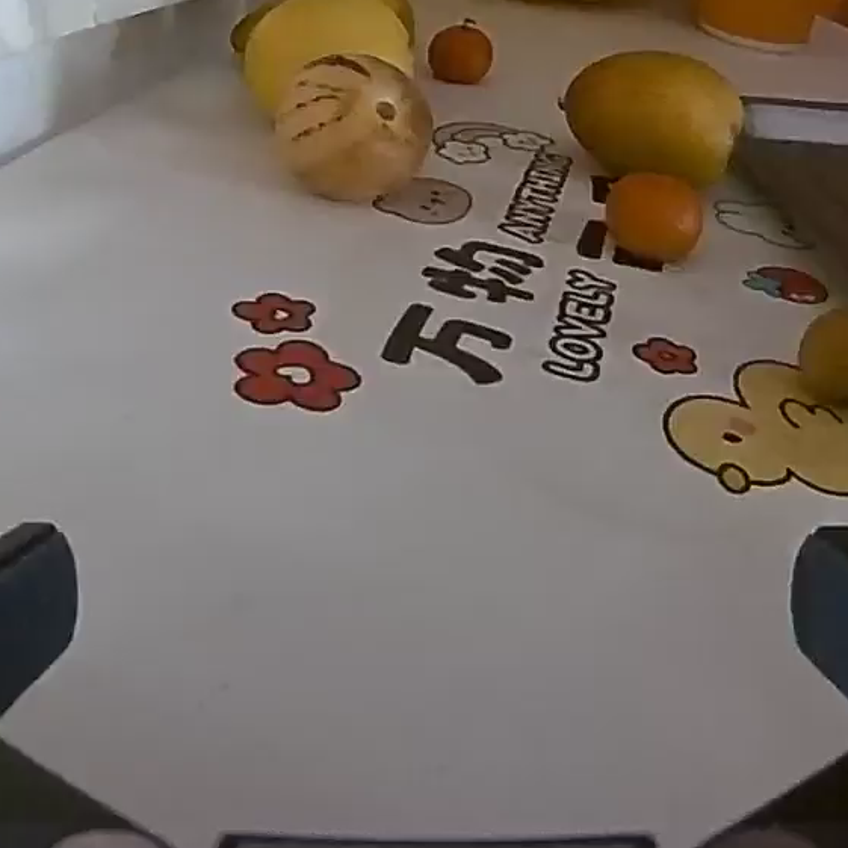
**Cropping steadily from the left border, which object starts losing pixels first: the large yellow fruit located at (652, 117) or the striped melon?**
the striped melon

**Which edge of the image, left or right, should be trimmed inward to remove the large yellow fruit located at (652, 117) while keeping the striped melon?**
right

